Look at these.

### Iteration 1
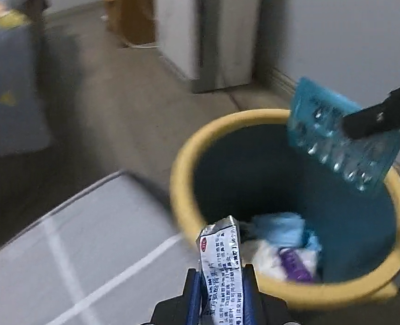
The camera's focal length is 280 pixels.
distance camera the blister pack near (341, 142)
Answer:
~18.9 centimetres
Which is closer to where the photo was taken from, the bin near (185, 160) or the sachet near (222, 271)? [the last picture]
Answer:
the sachet
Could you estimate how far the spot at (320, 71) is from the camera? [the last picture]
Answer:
~74.5 centimetres

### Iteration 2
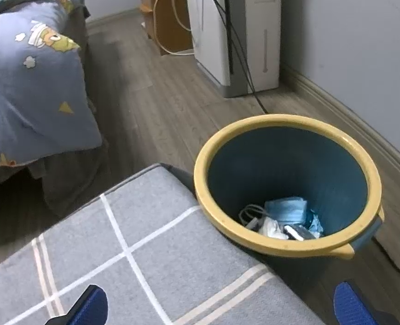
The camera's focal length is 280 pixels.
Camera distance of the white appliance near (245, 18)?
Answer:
~85.8 centimetres
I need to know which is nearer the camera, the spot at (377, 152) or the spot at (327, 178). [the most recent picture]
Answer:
the spot at (327, 178)
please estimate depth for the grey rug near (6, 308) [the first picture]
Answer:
~19.8 centimetres
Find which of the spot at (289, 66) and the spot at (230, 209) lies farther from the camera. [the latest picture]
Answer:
the spot at (289, 66)
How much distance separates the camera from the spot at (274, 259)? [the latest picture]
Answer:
~34.0 centimetres
